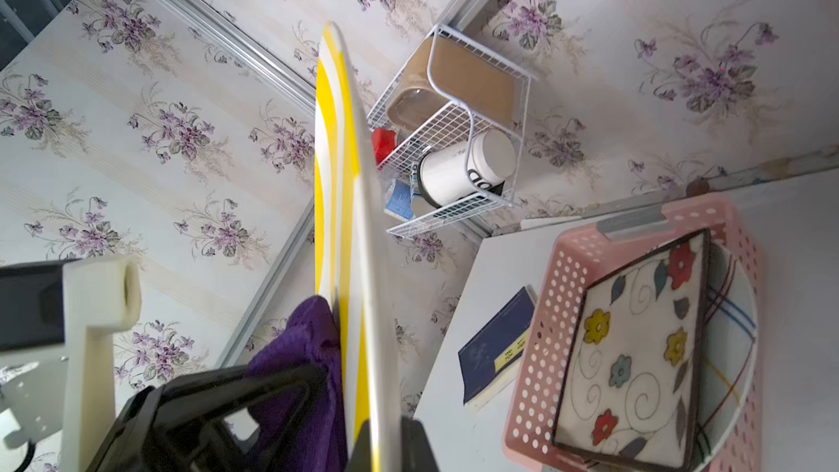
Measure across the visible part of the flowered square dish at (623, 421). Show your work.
Real size ≈ 21.4 cm
Edge pixels: (620, 465), (640, 258)
Size in the image = √((640 − 620)² + (465 − 258)²) = 208 px
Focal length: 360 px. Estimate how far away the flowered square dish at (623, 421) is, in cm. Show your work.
Distance = focal length × real size ÷ size in the image = 360 × 21.4 ÷ 208 = 37.0 cm
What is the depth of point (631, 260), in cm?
46.5
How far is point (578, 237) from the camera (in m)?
0.500
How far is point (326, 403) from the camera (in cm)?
19.1
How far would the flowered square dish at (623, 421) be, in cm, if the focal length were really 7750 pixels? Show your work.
Distance = focal length × real size ÷ size in the image = 7750 × 21.4 ÷ 208 = 797.4 cm
